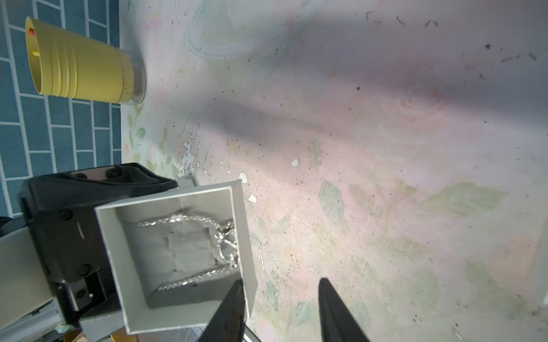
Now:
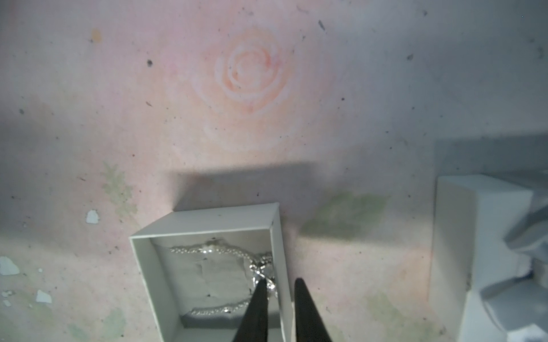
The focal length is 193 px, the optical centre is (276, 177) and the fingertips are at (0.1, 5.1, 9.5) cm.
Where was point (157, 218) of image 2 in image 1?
[332, 171]
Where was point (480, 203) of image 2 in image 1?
out of view
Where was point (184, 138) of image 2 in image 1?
[364, 130]
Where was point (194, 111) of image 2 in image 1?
[376, 116]
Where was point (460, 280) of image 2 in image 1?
out of view
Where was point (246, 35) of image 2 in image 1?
[424, 79]
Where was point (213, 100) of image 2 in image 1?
[390, 111]
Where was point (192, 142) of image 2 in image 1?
[368, 132]
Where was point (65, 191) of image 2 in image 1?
[286, 146]
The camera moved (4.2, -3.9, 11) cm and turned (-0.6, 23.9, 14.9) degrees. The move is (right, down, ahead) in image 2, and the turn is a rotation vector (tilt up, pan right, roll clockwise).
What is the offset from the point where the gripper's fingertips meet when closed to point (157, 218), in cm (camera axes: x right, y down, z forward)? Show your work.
Same point in image 1: (332, 171)
Lens distortion: small
Without the rotation = (332, 171) rotated by (0.6, -23.9, -14.9) degrees = (247, 166)
Shift in x = 247 - 157 = 90 px
Pixels from centre = 247 - 276 = -29 px
Depth = (focal length · move right - pixels from centre · move ahead) / shift = (193 · 4.2 - (-29) · 11) / 90 = (810.6 - (-319)) / 90 = 1129.6 / 90 = 12.6 cm
Right of the camera ≈ -7.8 cm
Down from the camera ≈ 2.5 cm
Offset = (right, down, depth) - fingertips = (-7.8, 2.5, 12.6) - (0.1, 5.1, 9.5) = (-7.9, -2.6, 3.1) cm
Between the fingers? no
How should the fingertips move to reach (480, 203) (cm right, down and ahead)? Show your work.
Same point in image 1: out of view, so can't triangulate
Estimated depth ≈ 8.0 cm
Right of the camera = (x - centre x) · depth / focal length = (480 - 276) · 8.0 / 193 = 8.5 cm
Down from the camera = (y - centre y) · depth / focal length = (203 - 177) · 8.0 / 193 = 1.1 cm
Offset = (right, down, depth) - fingertips = (8.5, 1.1, 8.0) - (0.1, 5.1, 9.5) = (8.4, -4.0, -1.5) cm
Between the fingers? no
